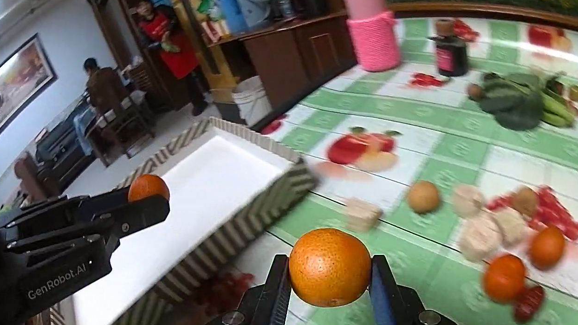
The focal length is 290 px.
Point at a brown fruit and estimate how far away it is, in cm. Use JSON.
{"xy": [424, 196], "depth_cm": 22.1}
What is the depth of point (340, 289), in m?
0.10
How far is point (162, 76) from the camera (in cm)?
303.2
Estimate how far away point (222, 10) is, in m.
1.48
